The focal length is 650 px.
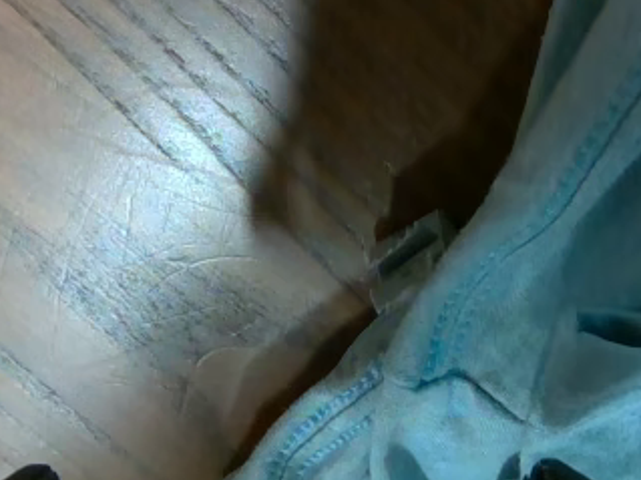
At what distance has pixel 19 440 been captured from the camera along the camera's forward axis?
17.4cm

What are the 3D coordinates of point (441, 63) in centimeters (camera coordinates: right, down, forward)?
(2.2, -3.3, 12.5)

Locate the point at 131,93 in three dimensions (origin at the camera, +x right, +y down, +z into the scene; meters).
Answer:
(-0.038, -0.030, 0.132)

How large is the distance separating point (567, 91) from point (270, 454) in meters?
0.10

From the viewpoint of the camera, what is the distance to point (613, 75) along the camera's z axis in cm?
10.5

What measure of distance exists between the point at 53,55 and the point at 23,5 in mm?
11

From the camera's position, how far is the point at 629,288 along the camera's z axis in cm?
12.7

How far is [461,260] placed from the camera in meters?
0.12

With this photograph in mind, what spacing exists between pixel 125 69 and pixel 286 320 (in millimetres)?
64

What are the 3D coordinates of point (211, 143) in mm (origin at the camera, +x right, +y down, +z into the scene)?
(-23, -20, 135)

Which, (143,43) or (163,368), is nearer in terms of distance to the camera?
(143,43)

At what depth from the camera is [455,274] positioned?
0.378 ft

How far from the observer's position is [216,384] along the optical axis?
16.0cm

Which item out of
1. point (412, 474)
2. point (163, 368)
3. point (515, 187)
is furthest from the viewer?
point (163, 368)

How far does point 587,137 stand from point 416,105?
0.109 feet

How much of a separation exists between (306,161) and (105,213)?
0.05 metres

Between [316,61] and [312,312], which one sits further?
[312,312]

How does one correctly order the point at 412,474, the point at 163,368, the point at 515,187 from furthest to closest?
the point at 163,368, the point at 412,474, the point at 515,187

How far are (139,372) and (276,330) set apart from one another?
0.04 meters

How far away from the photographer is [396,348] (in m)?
0.12

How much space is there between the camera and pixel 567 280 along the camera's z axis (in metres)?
0.13

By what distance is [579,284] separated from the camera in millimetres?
127

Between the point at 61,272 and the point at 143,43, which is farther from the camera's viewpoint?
the point at 61,272
